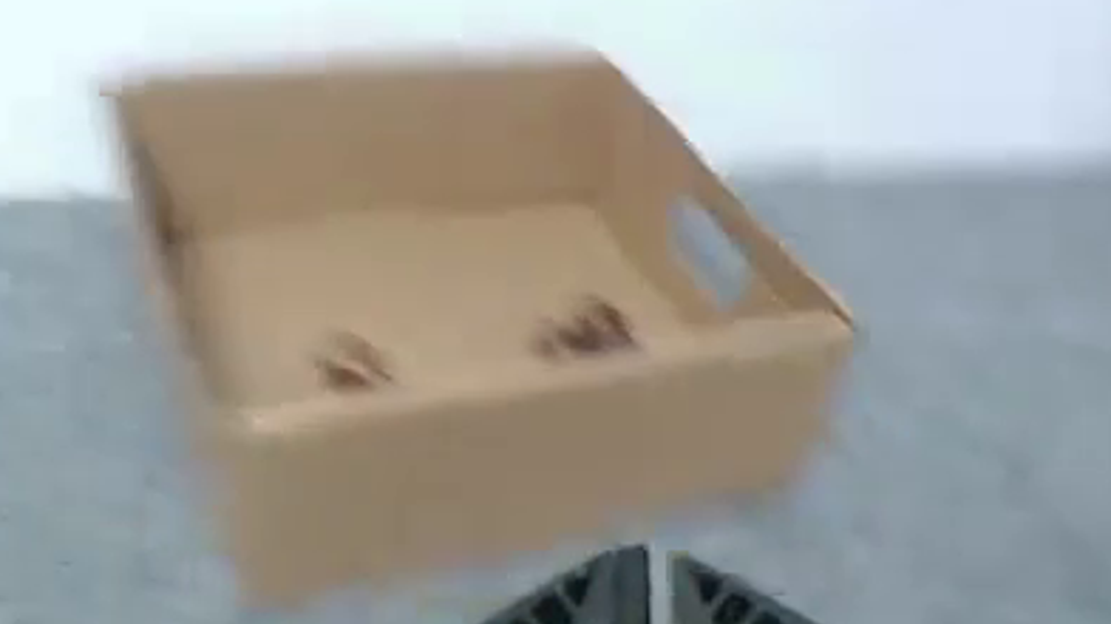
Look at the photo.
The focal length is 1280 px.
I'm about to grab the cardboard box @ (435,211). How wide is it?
approx. 20.2 centimetres

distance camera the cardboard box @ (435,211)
approx. 53.3 centimetres

